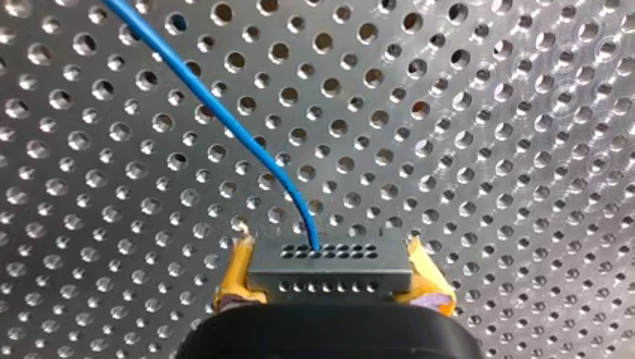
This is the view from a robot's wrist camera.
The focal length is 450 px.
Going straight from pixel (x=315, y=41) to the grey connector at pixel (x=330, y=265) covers 12.8 centimeters.
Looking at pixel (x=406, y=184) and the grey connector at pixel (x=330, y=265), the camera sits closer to the grey connector at pixel (x=330, y=265).
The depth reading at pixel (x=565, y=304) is 28.0 centimeters.
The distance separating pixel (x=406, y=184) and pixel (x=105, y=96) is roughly 15.1 centimeters.
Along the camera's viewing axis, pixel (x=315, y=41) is 20.7 centimeters out.
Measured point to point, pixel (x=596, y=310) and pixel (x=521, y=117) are 14.6 centimeters apart.
